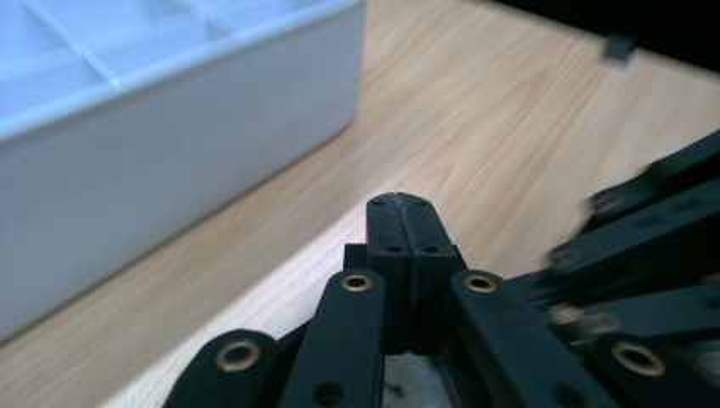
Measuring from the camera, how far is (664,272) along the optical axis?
9.9 cm

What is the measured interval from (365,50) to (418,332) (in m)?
0.257

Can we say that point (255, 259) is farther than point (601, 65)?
No

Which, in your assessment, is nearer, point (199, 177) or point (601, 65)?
point (199, 177)

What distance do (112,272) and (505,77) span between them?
0.270 m

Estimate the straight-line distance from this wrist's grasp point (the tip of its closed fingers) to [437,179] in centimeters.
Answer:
9.5

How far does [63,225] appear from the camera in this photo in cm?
12.2

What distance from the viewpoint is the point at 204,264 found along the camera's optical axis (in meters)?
0.160

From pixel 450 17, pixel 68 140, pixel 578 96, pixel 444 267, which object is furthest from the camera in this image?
pixel 450 17

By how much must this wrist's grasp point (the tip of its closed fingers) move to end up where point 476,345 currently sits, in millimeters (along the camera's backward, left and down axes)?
(55, -9, 15)

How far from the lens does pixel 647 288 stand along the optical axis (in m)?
0.102

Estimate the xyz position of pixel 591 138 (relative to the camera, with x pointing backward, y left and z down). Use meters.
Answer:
(-0.230, -0.146, -0.041)

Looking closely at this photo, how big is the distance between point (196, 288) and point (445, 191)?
0.128m

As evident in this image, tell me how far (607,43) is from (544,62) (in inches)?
2.93

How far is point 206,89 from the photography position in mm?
129

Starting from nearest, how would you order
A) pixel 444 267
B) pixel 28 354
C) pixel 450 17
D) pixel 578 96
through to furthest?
pixel 444 267 < pixel 28 354 < pixel 578 96 < pixel 450 17

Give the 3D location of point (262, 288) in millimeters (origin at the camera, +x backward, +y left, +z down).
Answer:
(-155, 41, 35)

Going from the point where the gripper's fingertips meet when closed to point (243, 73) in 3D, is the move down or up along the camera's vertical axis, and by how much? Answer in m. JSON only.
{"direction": "up", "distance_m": 0.056}

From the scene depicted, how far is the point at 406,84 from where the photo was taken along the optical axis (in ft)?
0.849

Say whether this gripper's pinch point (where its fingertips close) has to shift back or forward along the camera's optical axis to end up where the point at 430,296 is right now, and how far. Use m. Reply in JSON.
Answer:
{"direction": "back", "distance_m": 0.037}

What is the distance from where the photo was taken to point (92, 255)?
0.138 metres

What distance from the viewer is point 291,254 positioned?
166 millimetres

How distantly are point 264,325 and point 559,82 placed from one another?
26.2cm

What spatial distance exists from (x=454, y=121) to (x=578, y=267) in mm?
157

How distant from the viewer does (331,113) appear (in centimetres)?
19.7

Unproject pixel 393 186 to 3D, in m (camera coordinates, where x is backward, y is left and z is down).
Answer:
(-0.196, -0.017, -0.010)

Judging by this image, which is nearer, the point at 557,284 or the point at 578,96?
the point at 557,284
